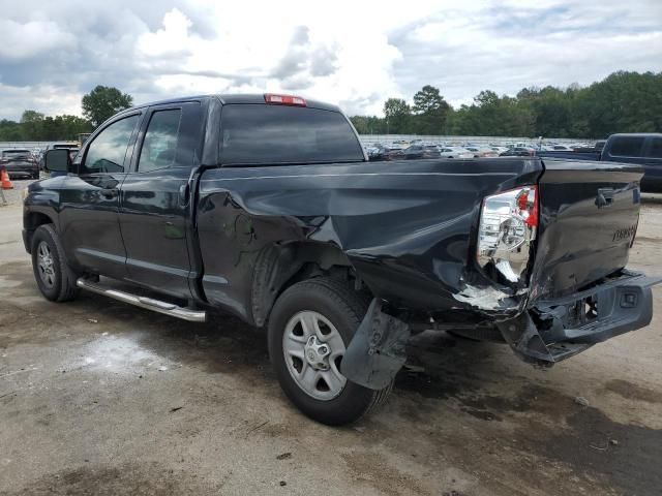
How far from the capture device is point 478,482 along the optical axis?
109 inches

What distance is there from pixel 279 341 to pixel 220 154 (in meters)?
1.44

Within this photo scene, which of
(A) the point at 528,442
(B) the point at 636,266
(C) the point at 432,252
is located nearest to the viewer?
(C) the point at 432,252

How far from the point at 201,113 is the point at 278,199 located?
1238 millimetres

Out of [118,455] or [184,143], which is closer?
[118,455]

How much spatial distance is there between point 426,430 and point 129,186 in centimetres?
293

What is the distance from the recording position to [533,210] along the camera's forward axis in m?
2.60

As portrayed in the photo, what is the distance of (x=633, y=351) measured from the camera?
180 inches

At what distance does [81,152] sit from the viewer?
18.1 ft

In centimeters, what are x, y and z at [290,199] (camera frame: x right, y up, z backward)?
(-24, 28, -328)

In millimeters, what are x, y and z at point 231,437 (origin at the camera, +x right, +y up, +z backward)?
(-562, -1068, -3191)

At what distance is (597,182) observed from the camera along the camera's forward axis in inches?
120

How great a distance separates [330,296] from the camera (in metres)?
3.15

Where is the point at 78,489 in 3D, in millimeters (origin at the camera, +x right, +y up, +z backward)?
(-1217, -1162, -2729)

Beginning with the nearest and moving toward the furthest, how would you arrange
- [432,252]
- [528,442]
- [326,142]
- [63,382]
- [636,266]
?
1. [432,252]
2. [528,442]
3. [63,382]
4. [326,142]
5. [636,266]

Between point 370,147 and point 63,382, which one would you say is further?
point 370,147

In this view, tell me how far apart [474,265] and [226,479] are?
5.23ft

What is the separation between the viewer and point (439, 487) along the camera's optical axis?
2729mm

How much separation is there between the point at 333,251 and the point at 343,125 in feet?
6.84

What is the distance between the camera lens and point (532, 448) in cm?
310

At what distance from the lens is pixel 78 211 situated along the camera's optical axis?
17.2 feet

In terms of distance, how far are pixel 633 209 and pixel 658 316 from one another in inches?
95.7

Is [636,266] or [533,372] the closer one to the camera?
[533,372]
